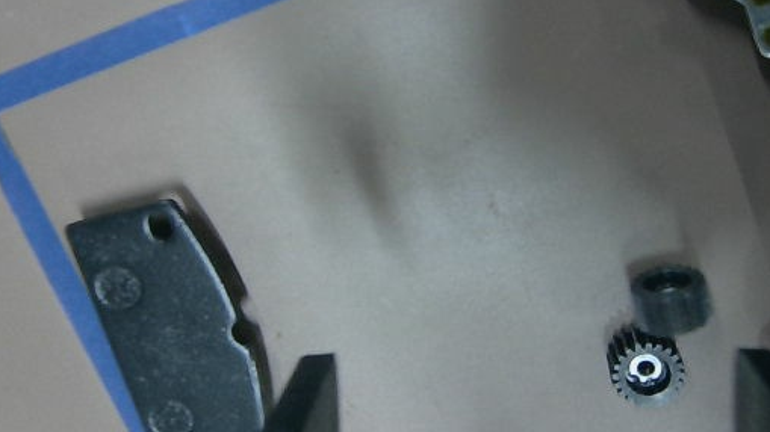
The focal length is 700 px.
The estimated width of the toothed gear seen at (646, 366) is 22 millimetres.
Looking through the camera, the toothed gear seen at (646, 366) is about 210 millimetres away.
